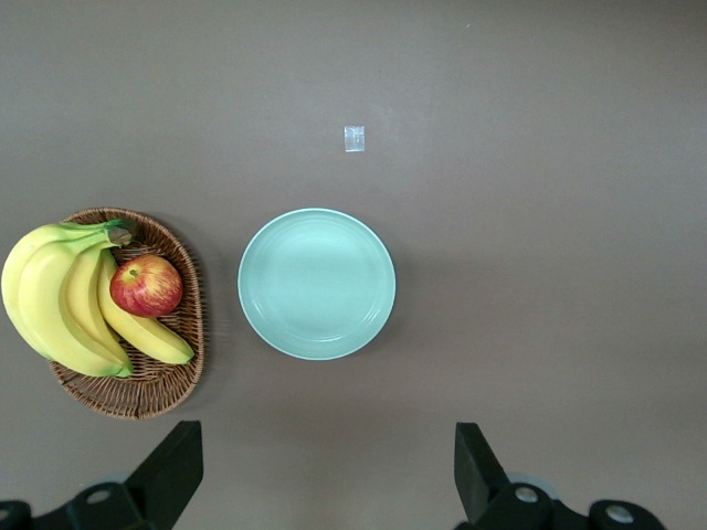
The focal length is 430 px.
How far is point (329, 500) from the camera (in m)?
0.63
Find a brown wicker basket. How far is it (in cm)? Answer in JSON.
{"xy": [158, 385], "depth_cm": 57.8}
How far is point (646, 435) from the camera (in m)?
0.60
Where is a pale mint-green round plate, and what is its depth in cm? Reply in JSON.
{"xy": [315, 273], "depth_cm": 55.8}
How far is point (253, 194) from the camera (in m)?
0.54
